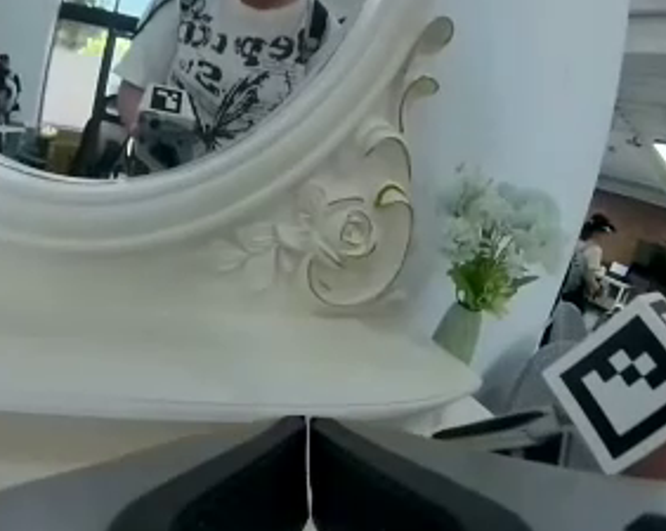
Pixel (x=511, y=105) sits 44 cm from the camera.
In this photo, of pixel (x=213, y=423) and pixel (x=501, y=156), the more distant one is pixel (x=501, y=156).
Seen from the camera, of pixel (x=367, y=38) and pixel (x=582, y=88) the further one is pixel (x=582, y=88).
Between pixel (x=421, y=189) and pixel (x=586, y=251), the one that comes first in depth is pixel (x=421, y=189).
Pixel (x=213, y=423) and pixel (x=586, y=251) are 342 cm apart.
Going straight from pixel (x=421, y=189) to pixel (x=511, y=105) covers 21 cm.
